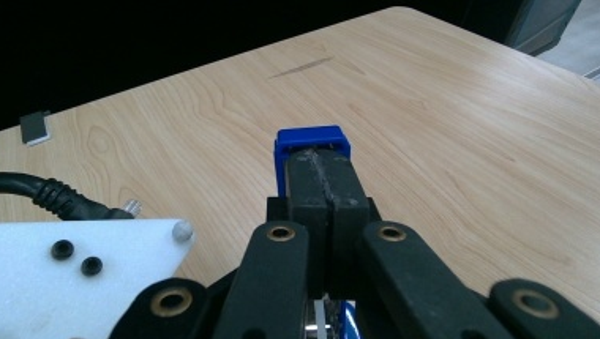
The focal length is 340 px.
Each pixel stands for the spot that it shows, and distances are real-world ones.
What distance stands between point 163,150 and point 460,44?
1.243ft

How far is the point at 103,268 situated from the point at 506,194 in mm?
277

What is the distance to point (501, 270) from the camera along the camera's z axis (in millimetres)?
222

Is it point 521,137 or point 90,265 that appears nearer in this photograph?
point 90,265

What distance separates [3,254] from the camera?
0.217ft

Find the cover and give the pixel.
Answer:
[311,141]

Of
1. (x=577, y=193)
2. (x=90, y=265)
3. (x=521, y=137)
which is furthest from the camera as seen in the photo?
(x=521, y=137)

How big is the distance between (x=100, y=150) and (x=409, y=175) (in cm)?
27.0

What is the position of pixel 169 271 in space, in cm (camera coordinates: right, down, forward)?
(-3.3, 2.6, 8.5)

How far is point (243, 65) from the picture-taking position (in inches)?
15.95

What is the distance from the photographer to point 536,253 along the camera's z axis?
0.232 meters

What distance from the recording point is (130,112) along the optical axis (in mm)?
341

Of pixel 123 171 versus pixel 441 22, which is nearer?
pixel 123 171

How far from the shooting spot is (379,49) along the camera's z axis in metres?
0.428

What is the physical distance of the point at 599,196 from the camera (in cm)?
26.6

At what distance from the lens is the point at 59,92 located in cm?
51.7

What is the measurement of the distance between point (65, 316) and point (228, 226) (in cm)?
17.9

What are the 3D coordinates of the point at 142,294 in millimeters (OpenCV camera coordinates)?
(-26, 21, 57)
